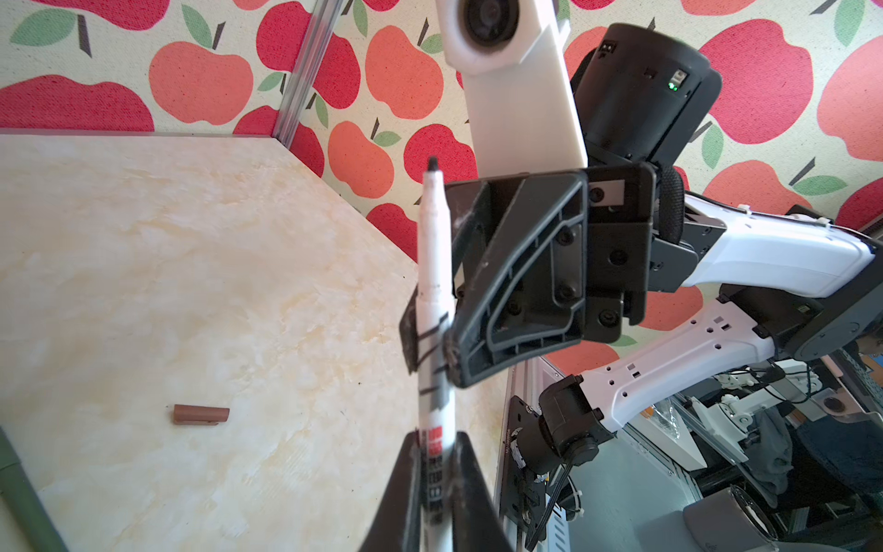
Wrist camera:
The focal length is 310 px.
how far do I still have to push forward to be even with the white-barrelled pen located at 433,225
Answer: 1.4 centimeters.
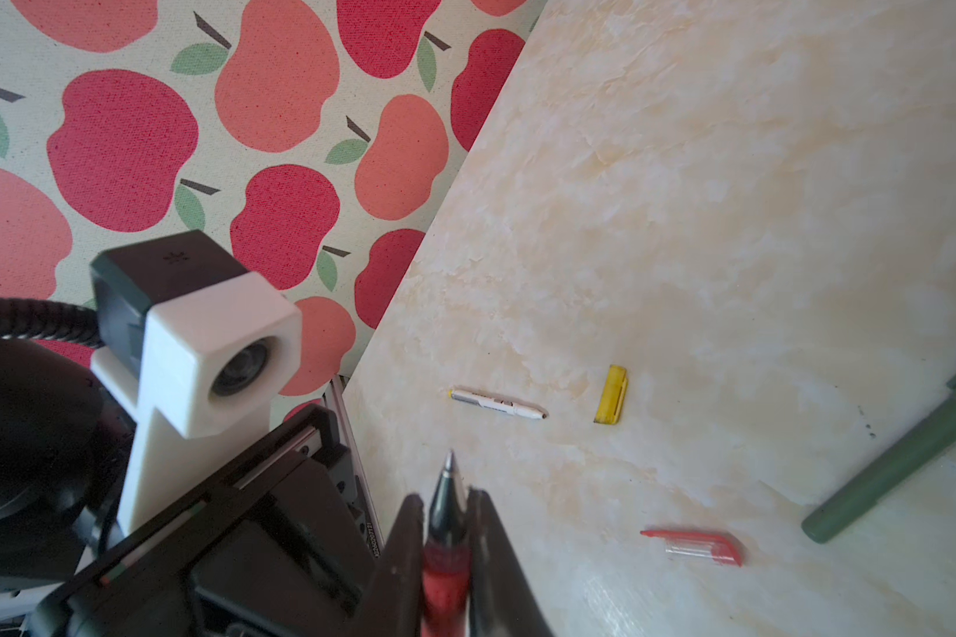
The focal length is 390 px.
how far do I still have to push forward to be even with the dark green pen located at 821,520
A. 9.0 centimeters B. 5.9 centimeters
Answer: B
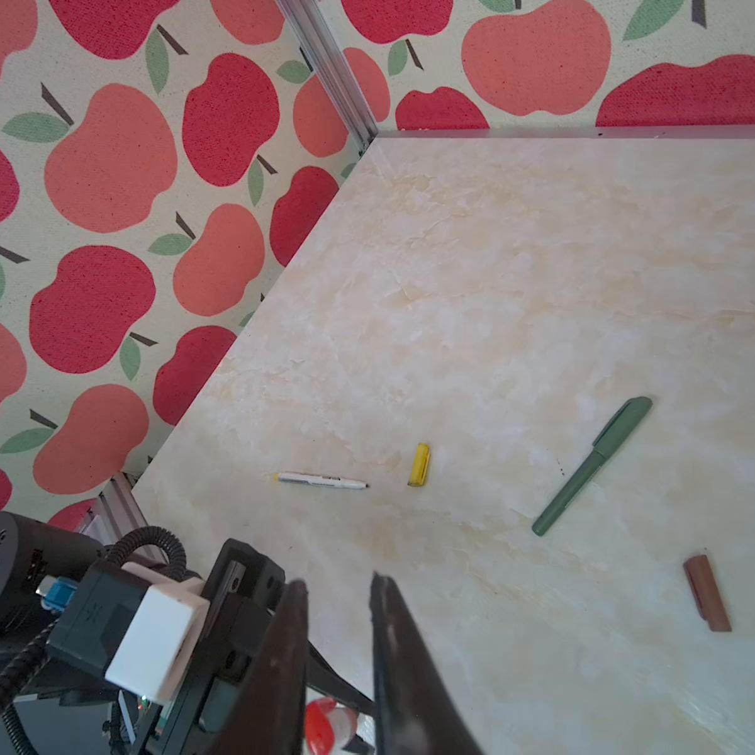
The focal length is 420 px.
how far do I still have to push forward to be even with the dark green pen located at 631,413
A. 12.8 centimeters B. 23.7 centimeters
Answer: B
